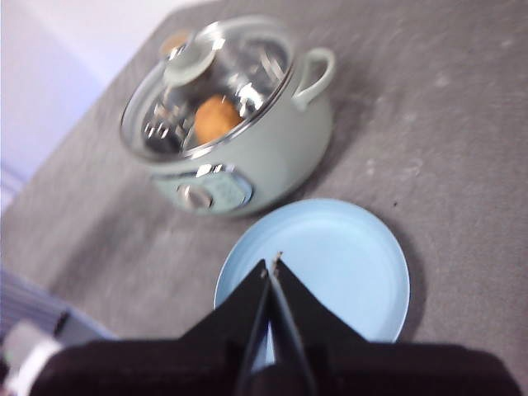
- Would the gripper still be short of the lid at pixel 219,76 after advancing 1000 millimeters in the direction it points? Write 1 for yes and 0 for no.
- 0
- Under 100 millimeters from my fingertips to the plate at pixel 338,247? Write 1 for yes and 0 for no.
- 0
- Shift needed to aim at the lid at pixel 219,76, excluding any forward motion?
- Left: 70 millimeters / up: 41 millimeters
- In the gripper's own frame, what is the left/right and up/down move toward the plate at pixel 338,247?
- Right: 73 millimeters / down: 120 millimeters
